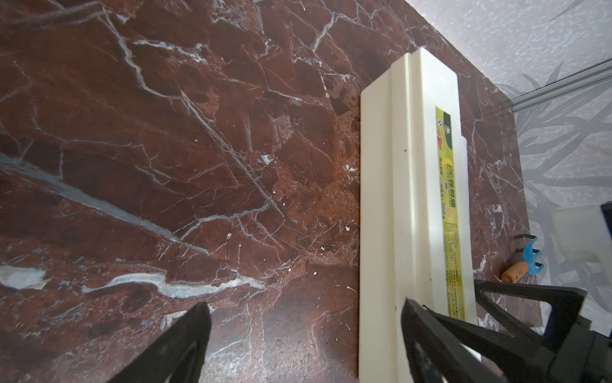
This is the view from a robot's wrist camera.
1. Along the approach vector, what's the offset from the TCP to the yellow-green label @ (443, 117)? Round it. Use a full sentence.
Measured along the approach axis, the fingertips are short of the yellow-green label @ (443, 117) by 18 cm.
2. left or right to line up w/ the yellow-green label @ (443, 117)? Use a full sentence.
For alignment with the yellow-green label @ (443, 117), the direction of travel is right.
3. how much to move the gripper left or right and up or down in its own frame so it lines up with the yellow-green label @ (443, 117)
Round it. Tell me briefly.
Go 15 cm to the right and 5 cm up.
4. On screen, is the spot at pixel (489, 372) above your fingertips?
No.
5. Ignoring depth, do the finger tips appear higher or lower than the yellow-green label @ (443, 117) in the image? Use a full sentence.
The finger tips are lower in the image.
